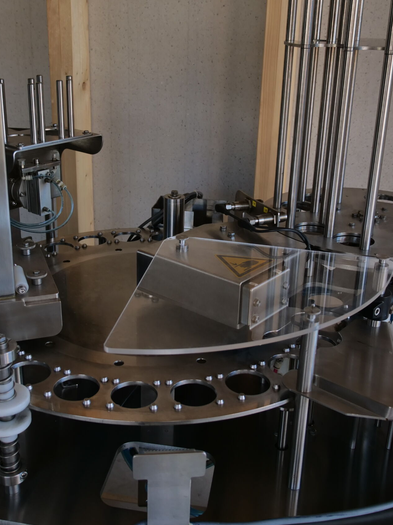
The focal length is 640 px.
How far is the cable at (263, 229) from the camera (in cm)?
108.2
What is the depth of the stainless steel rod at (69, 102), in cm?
112.1
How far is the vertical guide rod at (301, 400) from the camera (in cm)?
80.3
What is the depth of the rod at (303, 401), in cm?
80.3
